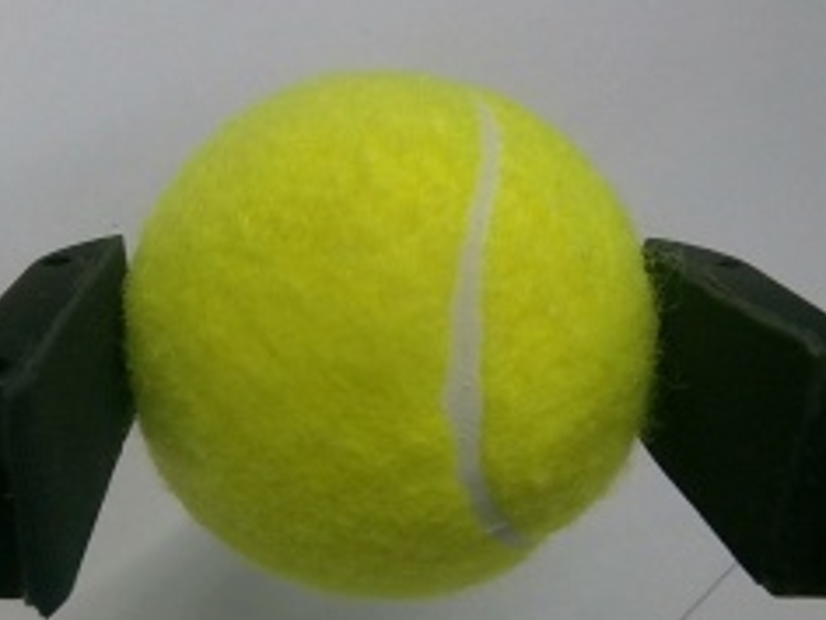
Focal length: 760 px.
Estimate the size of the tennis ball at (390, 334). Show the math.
Actual size ≈ 6.8 cm
Endpoints: (127, 334), (652, 334)
Size in the image = 652 - 127 = 525 px
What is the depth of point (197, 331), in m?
0.09
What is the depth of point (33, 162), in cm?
21.0
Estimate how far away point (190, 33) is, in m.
0.24
